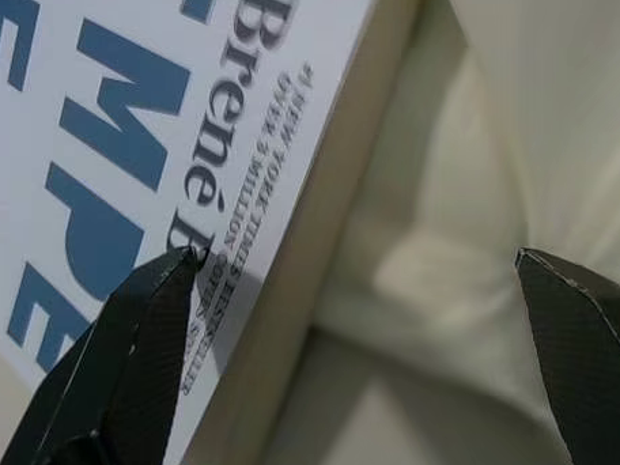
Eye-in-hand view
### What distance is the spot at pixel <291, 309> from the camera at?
5 inches, roughly.

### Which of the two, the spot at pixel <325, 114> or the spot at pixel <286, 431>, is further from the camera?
The spot at pixel <286, 431>, I'd say.

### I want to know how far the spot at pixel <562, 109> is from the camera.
4 inches or so.

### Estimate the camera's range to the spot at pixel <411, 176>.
5 inches from the camera.

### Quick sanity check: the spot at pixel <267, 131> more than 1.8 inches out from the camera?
Yes

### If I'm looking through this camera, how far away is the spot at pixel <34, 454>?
The spot at pixel <34, 454> sits about 3 inches away.

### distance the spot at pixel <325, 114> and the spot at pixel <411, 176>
I get 1 inch.

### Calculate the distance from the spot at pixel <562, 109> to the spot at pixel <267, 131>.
I'd say 2 inches.

